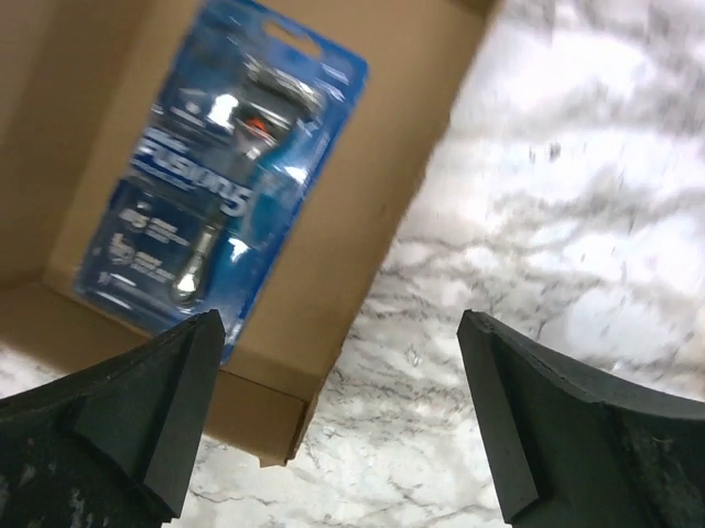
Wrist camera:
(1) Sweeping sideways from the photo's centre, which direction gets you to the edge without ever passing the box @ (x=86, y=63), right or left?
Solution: right
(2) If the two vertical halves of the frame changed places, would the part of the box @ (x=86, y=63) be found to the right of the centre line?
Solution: yes
